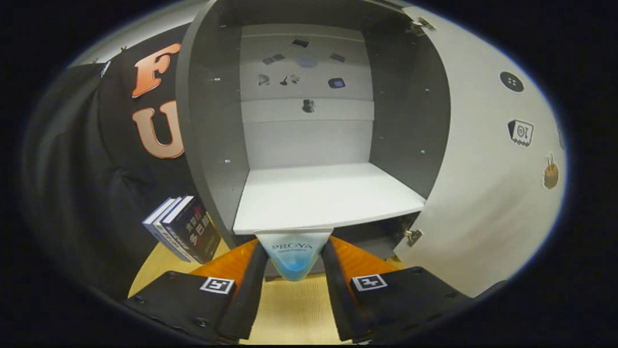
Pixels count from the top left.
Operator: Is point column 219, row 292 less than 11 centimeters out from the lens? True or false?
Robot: True
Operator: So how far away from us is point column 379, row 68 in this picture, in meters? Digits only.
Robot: 0.389
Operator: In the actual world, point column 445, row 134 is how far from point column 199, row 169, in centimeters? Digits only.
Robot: 35.5
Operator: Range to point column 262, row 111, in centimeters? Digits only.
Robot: 44.1
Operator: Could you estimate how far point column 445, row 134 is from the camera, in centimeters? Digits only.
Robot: 24.9
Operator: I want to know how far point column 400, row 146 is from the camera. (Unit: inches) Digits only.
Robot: 15.4
